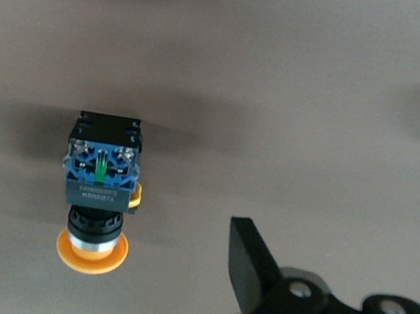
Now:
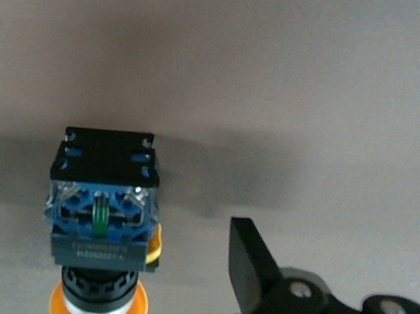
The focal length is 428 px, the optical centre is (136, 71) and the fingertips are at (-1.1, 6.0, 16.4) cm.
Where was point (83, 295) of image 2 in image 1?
[83, 229]
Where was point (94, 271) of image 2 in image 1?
[93, 210]
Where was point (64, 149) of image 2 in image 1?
[79, 123]
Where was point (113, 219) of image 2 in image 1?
[109, 171]
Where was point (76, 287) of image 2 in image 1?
[79, 222]
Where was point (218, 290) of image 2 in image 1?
[179, 248]
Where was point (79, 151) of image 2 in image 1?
[89, 124]
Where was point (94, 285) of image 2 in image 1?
[91, 222]
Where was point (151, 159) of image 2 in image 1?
[137, 133]
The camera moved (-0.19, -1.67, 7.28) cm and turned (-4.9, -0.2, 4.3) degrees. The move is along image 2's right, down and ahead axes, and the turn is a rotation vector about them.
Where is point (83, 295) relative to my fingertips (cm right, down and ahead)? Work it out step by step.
Match in image 1: (83, 229)
Lens distortion: small
Corrected for the turn = (83, 229) rotated by (4.9, 0.2, -4.3) degrees = (96, 192)
Shift in y = 192 − 295 = -103 px
Pixels from centre = 192 − 71 = 121 px
Depth = (focal length × move down − pixels from centre × move ahead) / shift = (428 × (-1.67) − 121 × 7.28) / (-103) = (-714.76 − 880.88) / (-103) = -1595.64 / (-103) = 15.5 cm
Right of the camera = (x − centre x) × depth / focal length = (83 − 136) × 15.5 / 428 = -1.9 cm
Down from the camera = (y − centre y) × depth / focal length = (295 − 71) × 15.5 / 428 = 8.1 cm
Offset = (right, down, depth) − fingertips = (-1.9, 8.1, 15.5) − (-1.1, 6.0, 16.4) = (-0.8, 2.1, -0.9) cm
Between the fingers? no
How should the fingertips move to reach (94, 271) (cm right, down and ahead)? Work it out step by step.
Match in image 1: (93, 210)
Lens distortion: small
Corrected for the turn = (93, 210) rotated by (4.9, 0.2, -4.3) degrees = (104, 173)
Shift in y = 173 − 271 = -98 px
Pixels from centre = 173 − 71 = 102 px
Depth = (focal length × move down − pixels from centre × move ahead) / shift = (428 × (-1.67) − 102 × 7.28) / (-98) = (-714.76 − 742.56) / (-98) = -1457.32 / (-98) = 14.9 cm
Right of the camera = (x − centre x) × depth / focal length = (94 − 136) × 14.9 / 428 = -1.5 cm
Down from the camera = (y − centre y) × depth / focal length = (271 − 71) × 14.9 / 428 = 7.0 cm
Offset = (right, down, depth) − fingertips = (-1.5, 7.0, 14.9) − (-1.1, 6.0, 16.4) = (-0.4, 1.0, -1.5) cm
Between the fingers? yes
